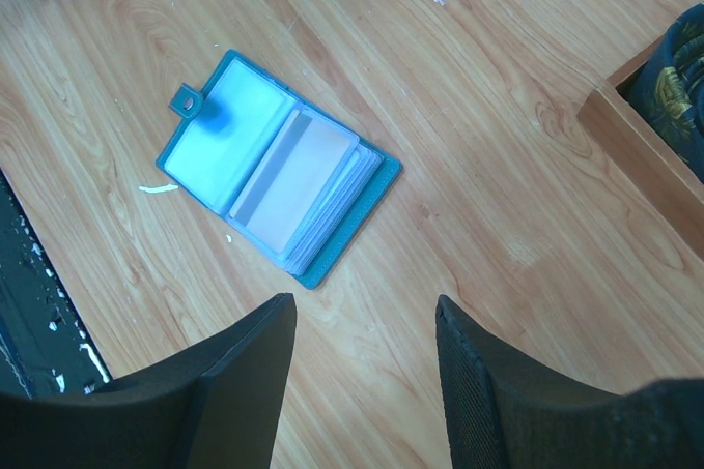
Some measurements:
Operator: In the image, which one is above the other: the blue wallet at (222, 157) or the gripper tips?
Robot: The blue wallet at (222, 157) appears above the gripper tips in the image.
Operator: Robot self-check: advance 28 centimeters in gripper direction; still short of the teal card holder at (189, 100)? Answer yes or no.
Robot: No.
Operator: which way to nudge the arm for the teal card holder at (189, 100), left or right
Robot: Relative to the end effector, the teal card holder at (189, 100) falls on the left.
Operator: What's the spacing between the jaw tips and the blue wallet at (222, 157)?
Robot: The Euclidean distance from the gripper fingertips to the blue wallet at (222, 157) is 21 centimeters.
